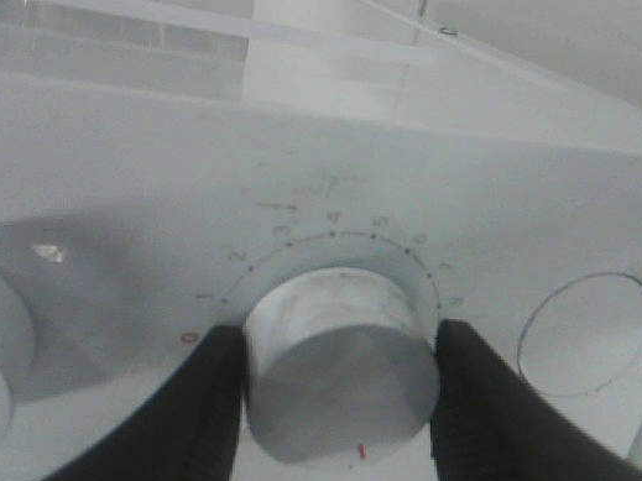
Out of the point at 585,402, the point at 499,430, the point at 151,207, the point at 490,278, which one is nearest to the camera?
the point at 499,430

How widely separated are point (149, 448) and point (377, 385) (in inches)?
1.66

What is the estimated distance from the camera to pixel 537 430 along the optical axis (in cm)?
8.4

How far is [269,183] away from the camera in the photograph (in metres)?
0.107

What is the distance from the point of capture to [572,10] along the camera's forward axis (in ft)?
0.755

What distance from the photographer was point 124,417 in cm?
12.8

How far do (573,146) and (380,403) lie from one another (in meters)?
0.062

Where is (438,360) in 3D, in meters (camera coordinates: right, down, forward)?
(0.021, 0.021, 0.112)

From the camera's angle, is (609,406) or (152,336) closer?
(152,336)

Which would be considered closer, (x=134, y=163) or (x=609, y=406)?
(x=134, y=163)

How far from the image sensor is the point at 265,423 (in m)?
0.106

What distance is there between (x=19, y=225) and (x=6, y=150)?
0.52 inches

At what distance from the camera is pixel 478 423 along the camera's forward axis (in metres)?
0.090

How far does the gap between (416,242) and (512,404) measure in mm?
39

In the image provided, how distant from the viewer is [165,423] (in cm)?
8.3

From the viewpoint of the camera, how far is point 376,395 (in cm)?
10.7

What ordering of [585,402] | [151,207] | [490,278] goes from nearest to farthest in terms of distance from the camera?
[151,207], [490,278], [585,402]

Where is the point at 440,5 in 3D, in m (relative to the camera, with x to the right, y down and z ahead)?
(0.066, -0.129, 0.335)

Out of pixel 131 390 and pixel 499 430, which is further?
pixel 131 390

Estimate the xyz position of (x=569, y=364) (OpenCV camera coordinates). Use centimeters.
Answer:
(5.9, 2.9, 14.7)

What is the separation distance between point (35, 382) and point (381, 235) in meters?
0.070

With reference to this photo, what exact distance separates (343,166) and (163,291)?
1.60 inches

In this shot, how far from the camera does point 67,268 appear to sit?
10.9cm
